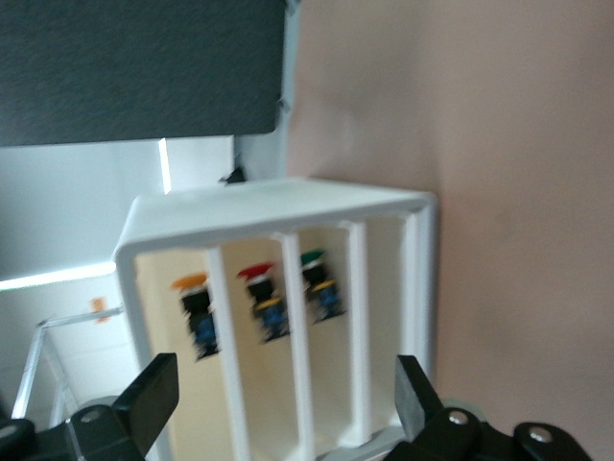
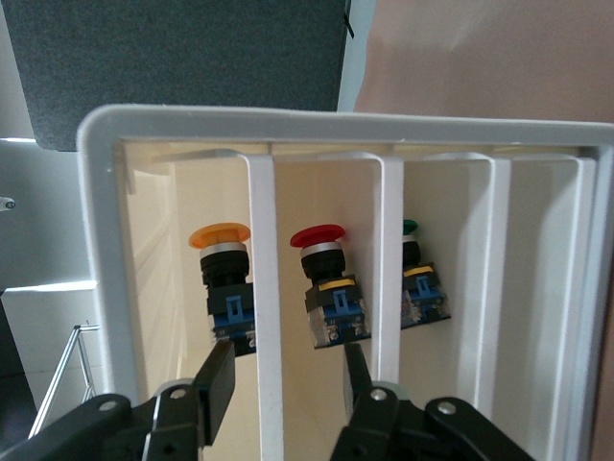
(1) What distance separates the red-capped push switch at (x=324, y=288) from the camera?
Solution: About 23.3 cm
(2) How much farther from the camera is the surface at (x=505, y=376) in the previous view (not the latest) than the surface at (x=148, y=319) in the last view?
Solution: 11.9 cm
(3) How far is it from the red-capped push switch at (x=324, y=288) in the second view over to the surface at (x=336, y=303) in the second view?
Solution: About 1.1 cm
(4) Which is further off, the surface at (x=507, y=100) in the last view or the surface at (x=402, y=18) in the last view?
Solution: The surface at (x=402, y=18) in the last view
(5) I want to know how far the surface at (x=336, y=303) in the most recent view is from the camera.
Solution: About 23.1 cm
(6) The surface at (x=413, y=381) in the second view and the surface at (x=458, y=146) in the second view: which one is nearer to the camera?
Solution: The surface at (x=458, y=146) in the second view
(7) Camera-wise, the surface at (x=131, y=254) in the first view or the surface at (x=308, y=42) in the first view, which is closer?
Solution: The surface at (x=131, y=254) in the first view
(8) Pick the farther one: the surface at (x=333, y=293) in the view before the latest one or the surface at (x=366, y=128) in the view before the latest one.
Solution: The surface at (x=366, y=128) in the view before the latest one
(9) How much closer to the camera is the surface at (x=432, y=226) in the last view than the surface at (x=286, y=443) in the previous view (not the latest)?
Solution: 11.5 cm
